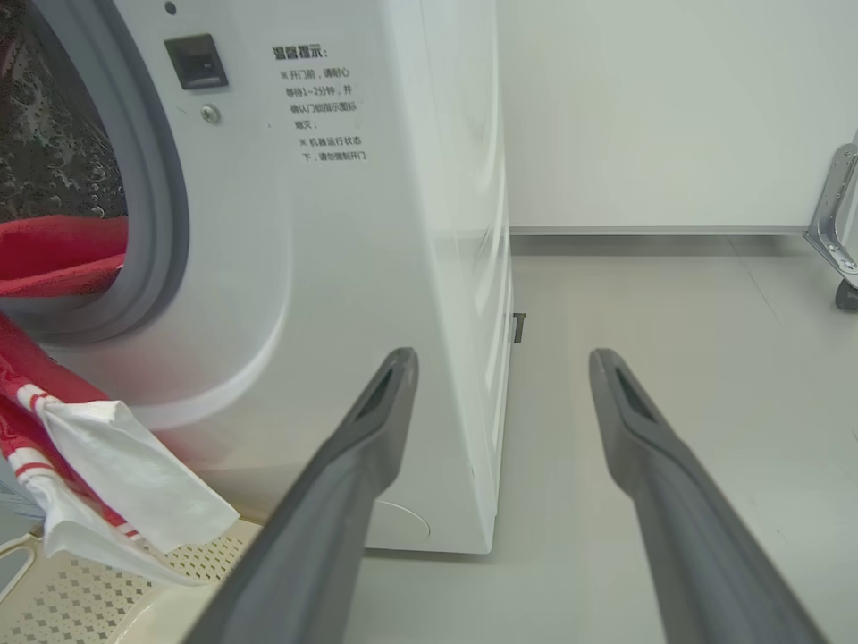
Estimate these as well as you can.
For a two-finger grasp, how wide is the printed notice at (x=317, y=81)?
3.1 cm
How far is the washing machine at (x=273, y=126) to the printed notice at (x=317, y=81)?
2.9 cm
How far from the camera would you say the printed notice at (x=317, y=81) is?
17.4 cm
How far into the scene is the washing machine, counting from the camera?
18.6 cm
